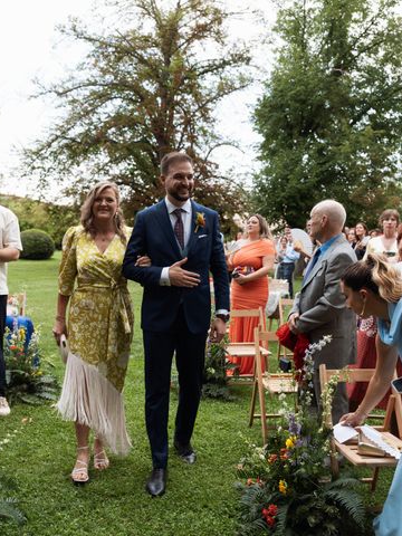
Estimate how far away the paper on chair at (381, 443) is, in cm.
364.1
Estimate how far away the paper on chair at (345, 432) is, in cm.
379.9
